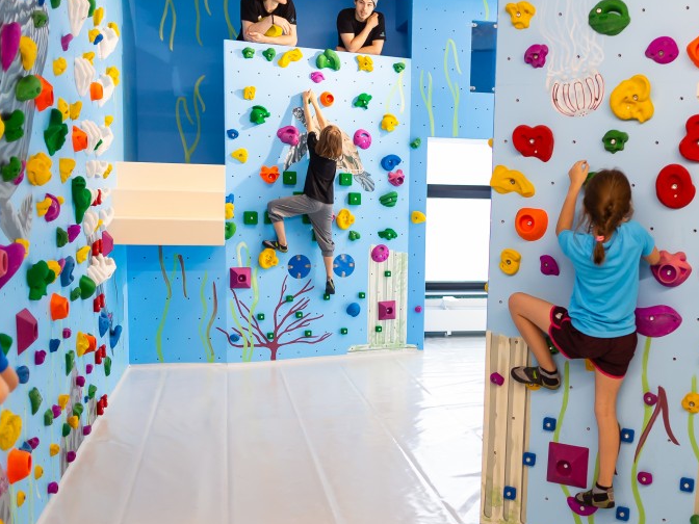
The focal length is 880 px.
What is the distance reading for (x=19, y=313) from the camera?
121 inches

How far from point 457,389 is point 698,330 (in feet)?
9.25

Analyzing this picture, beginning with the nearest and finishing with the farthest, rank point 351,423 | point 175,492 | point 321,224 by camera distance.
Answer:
point 175,492 → point 351,423 → point 321,224

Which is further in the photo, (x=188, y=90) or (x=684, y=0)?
(x=188, y=90)

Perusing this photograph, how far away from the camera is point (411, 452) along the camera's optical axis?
4244 millimetres

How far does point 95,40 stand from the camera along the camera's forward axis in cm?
469

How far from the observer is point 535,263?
10.3 ft

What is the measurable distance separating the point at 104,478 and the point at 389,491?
4.09 ft

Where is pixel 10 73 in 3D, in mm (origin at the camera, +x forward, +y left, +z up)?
(3019, 1072, 601)

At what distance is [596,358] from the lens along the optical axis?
2.91 meters

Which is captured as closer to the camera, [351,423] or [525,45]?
[525,45]

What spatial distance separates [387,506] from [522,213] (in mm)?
1338

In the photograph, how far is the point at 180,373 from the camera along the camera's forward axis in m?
6.04

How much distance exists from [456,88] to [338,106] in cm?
111

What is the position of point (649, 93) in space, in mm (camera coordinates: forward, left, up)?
(2866, -1002, 567)

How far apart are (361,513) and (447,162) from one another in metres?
4.37

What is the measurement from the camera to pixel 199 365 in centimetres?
631

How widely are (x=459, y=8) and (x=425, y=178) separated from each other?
4.40 feet

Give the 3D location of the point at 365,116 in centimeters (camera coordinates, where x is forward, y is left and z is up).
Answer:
(640, -13, 104)

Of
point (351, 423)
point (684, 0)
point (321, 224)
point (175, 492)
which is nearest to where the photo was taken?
point (684, 0)

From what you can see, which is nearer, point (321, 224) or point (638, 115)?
point (638, 115)

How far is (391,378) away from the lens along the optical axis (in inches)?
230

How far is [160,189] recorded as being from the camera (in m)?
6.04
